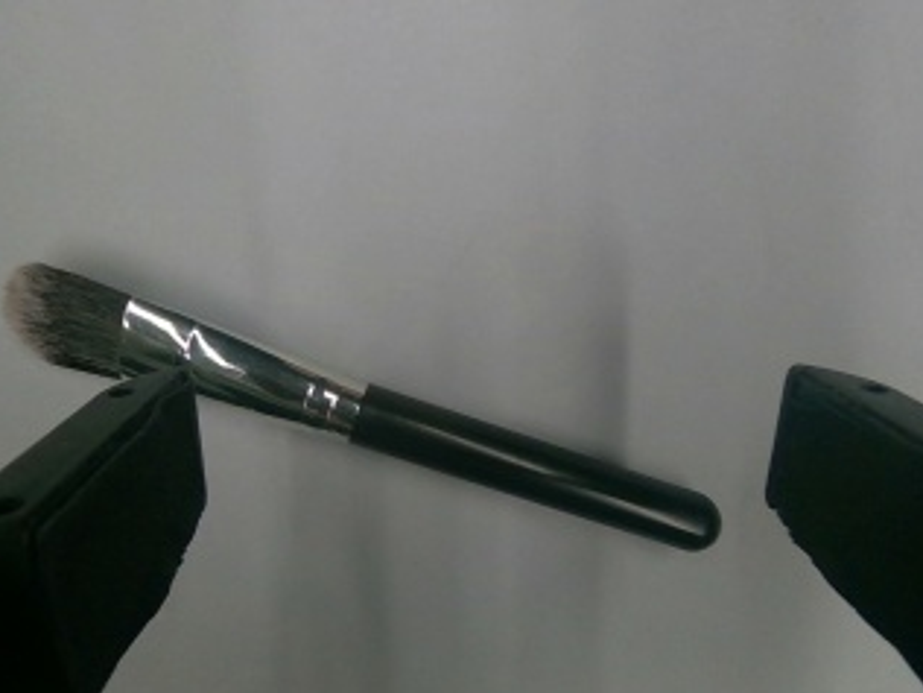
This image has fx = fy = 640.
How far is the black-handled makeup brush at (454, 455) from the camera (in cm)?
12.4
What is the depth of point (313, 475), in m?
0.130
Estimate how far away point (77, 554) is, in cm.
6.2
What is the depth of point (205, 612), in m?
0.133
